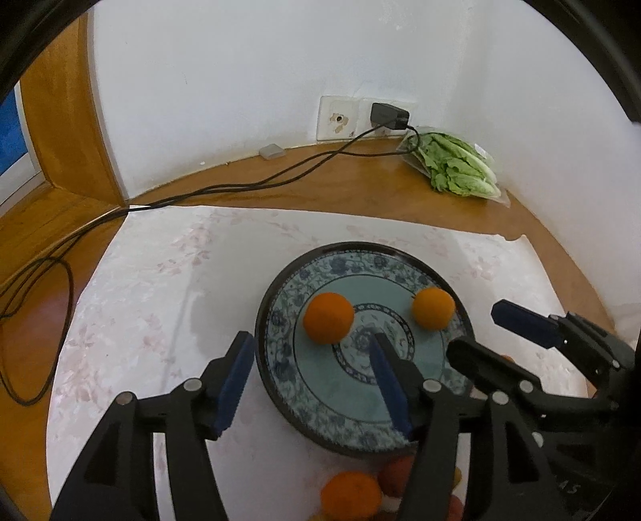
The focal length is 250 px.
(1) How much jaw opening does the orange at (328, 319) require? Roughly is fine.
Solution: approx. 32 mm
